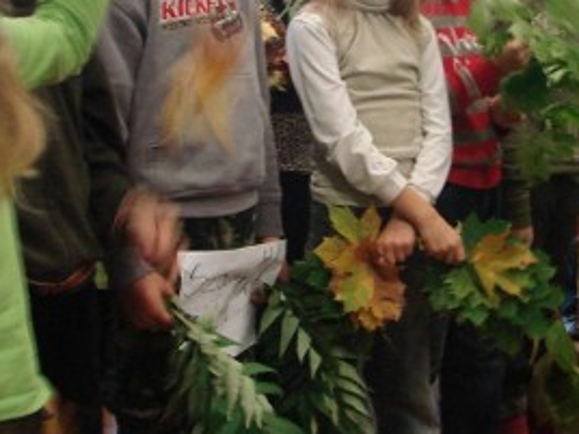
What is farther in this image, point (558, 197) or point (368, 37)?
point (558, 197)

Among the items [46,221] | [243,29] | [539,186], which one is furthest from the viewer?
[539,186]

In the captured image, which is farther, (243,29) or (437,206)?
(437,206)

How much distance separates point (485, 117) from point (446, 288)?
48 cm

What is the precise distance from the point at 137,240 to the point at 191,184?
0.49m

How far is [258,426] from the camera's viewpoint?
2299 millimetres

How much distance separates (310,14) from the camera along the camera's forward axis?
2.72 meters

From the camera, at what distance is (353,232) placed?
8.60 ft

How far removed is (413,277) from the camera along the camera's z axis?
9.13ft

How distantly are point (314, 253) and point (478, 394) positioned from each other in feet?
2.67

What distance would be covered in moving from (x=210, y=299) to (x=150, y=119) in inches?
13.2

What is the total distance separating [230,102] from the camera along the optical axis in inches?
94.0

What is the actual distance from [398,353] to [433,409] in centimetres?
16

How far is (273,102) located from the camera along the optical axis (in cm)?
305

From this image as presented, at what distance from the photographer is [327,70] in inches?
105

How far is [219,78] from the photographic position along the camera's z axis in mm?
2369

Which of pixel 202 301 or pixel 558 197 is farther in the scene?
pixel 558 197

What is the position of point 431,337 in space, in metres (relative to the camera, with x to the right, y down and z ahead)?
(0.29, 0.25, 2.85)

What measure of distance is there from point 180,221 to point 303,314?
370 millimetres

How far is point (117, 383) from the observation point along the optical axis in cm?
237

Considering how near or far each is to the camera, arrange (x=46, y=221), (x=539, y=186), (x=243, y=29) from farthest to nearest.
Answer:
(x=539, y=186)
(x=243, y=29)
(x=46, y=221)

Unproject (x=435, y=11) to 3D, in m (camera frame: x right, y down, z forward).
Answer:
(0.33, -0.46, 3.07)

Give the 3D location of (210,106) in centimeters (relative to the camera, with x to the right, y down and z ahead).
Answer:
(-14, -19, 236)
